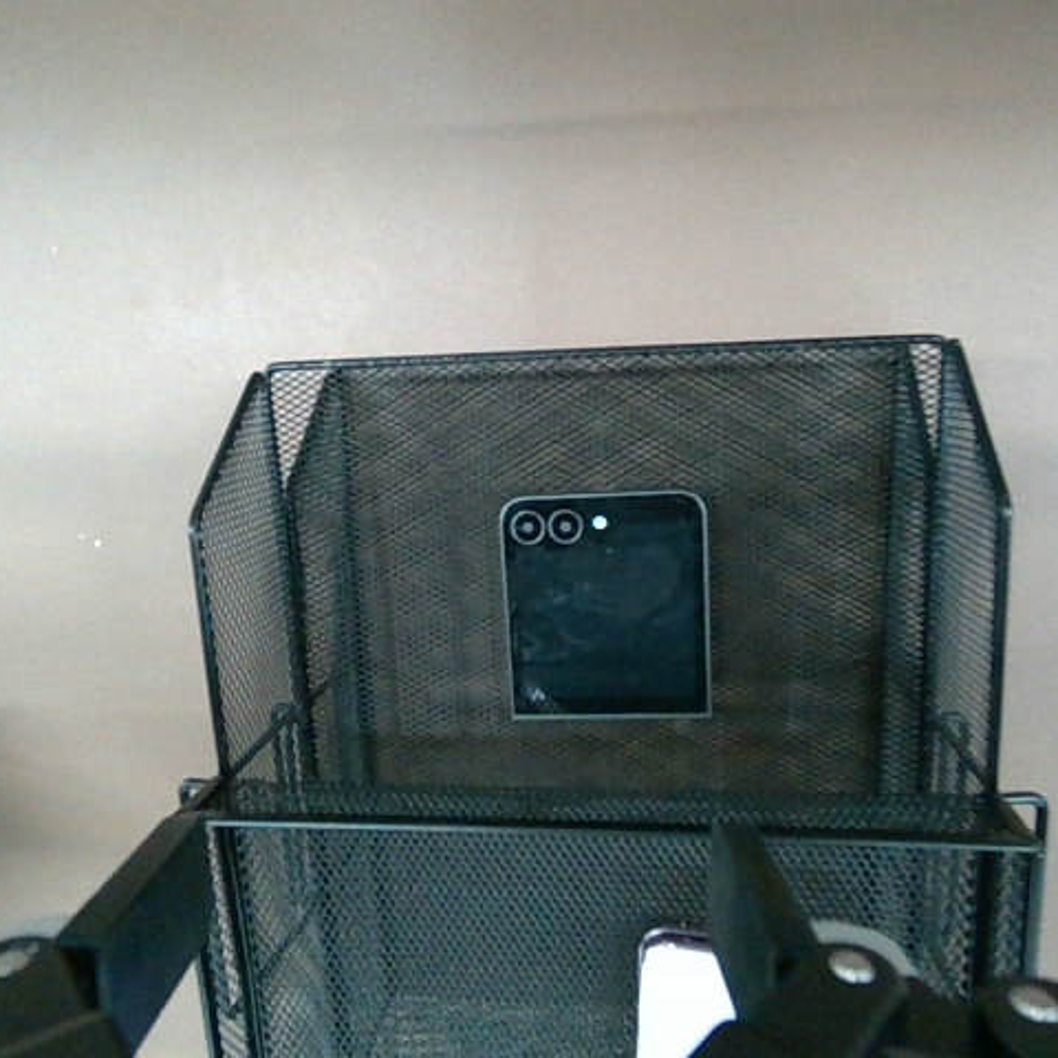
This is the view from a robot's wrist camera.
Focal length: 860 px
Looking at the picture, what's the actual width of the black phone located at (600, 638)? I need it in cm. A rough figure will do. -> 7 cm
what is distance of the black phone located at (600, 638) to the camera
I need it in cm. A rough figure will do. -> It's about 30 cm away.
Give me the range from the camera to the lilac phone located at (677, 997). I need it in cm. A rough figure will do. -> Approximately 26 cm.
